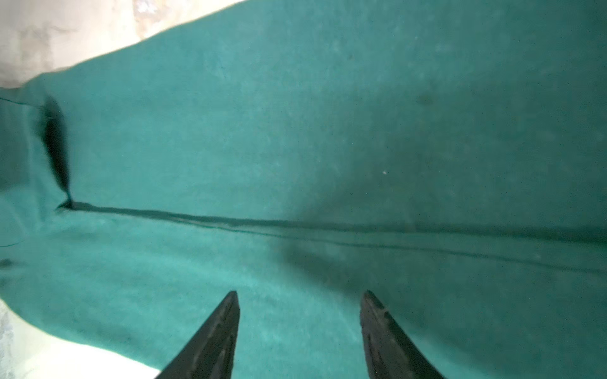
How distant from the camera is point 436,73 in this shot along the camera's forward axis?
0.095 metres

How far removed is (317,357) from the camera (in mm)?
124

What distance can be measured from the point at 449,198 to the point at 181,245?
0.538 feet

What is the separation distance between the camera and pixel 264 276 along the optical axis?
0.133 meters

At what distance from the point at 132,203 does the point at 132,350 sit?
0.114 m

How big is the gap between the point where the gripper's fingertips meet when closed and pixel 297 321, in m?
0.041

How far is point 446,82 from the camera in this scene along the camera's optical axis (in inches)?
3.70

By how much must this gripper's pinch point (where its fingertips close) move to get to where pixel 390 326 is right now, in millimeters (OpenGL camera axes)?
(32, 6, 22)

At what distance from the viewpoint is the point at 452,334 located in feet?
0.327

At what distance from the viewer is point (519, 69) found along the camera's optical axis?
85 mm

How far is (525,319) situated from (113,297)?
0.268m

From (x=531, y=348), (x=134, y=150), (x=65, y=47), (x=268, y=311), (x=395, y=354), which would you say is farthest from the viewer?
(x=65, y=47)

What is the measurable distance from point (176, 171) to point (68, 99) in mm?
143

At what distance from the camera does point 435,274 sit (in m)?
0.101

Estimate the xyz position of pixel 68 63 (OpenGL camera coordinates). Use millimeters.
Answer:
(-222, 111, -204)

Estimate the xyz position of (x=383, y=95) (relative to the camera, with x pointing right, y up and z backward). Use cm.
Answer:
(4.0, 4.1, -10.3)

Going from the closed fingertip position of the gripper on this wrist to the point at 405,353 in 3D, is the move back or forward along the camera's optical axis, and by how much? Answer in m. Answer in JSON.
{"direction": "back", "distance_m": 0.032}

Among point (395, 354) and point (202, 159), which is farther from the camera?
point (202, 159)

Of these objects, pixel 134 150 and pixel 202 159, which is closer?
pixel 202 159

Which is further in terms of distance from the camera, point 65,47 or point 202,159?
point 65,47

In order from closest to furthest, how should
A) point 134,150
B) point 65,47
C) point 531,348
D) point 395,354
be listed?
1. point 395,354
2. point 531,348
3. point 134,150
4. point 65,47

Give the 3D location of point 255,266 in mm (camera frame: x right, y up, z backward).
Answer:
(-28, -47, -135)

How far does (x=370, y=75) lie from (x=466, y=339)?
0.124 meters

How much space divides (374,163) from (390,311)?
0.071 m

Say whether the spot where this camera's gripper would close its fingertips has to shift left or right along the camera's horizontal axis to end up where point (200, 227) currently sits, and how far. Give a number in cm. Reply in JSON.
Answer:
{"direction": "left", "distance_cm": 6.6}

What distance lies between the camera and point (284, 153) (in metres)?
0.123

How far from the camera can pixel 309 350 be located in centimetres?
12.6
